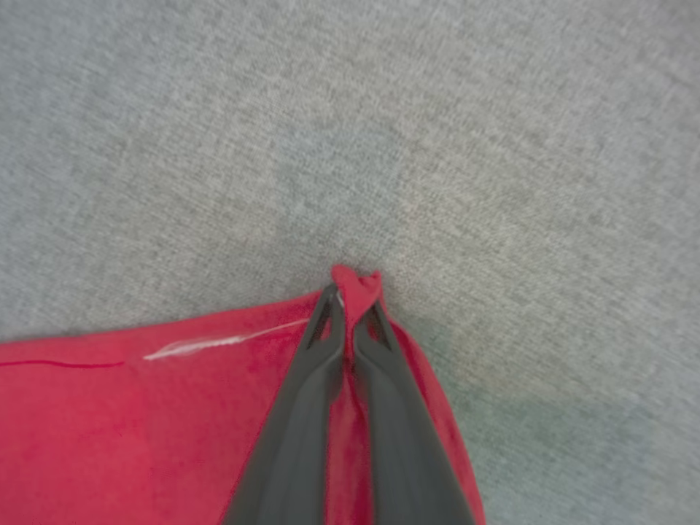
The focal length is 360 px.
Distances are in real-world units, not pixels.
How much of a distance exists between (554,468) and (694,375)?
0.05 meters

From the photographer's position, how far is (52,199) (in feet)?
0.31

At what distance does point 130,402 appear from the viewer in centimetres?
10.0

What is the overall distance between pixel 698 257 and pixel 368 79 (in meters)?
0.10

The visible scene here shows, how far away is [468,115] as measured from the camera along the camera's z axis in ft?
0.30

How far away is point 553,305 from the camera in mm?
98

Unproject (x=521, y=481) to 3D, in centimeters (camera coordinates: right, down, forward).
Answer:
(5.1, 6.5, 10.6)

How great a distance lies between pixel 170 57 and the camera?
3.53 inches

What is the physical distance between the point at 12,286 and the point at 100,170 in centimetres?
4.6

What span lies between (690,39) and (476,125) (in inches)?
2.42

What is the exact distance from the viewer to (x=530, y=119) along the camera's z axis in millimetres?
92

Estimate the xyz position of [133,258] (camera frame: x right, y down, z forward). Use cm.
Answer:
(-6.1, -0.1, 9.7)

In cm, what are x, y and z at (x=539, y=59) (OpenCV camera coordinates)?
(4.8, -5.2, 9.1)

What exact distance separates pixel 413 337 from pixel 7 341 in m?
0.12

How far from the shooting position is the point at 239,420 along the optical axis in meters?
0.10

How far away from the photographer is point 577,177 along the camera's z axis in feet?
0.31

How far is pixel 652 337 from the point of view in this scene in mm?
100

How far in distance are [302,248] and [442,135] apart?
0.05 m
